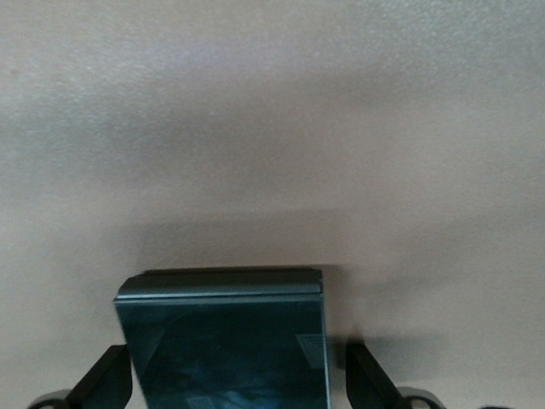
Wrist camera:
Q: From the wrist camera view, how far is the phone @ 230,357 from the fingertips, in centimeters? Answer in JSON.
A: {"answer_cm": 3.7}
